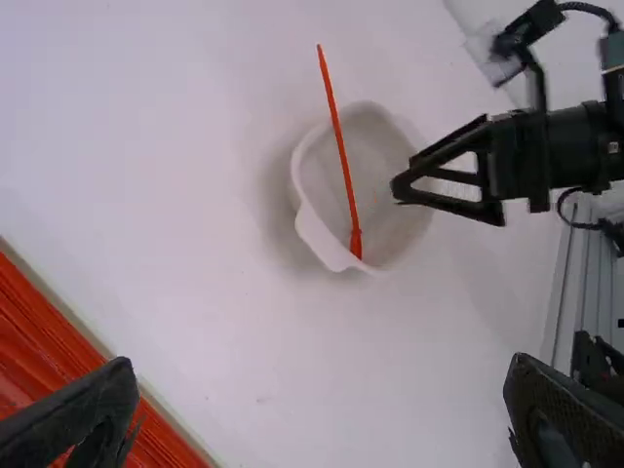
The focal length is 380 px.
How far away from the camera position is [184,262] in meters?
0.271

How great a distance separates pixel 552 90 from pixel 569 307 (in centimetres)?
46.9

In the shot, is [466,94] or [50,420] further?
[466,94]

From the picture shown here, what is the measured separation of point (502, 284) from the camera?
1.718 ft

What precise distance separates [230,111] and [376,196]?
0.177m

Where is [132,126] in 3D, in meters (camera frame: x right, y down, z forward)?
(-0.141, -0.083, 0.282)

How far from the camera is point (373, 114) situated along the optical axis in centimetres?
41.4

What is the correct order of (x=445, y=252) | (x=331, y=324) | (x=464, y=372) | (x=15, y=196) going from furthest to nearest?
1. (x=445, y=252)
2. (x=464, y=372)
3. (x=331, y=324)
4. (x=15, y=196)

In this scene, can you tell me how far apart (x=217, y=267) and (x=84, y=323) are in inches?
3.65

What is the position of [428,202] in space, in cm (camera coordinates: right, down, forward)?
(7.6, -2.5, 26.8)

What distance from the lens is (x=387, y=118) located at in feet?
1.375

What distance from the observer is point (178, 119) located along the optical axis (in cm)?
30.8

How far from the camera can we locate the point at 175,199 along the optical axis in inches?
11.14

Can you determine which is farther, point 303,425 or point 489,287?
point 489,287

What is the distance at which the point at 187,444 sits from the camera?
226 millimetres

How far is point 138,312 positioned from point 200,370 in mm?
55

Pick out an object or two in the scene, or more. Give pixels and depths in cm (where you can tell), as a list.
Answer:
- tie (338, 146)
- bowl (310, 209): 30.1 cm

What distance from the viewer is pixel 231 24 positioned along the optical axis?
1.256 ft
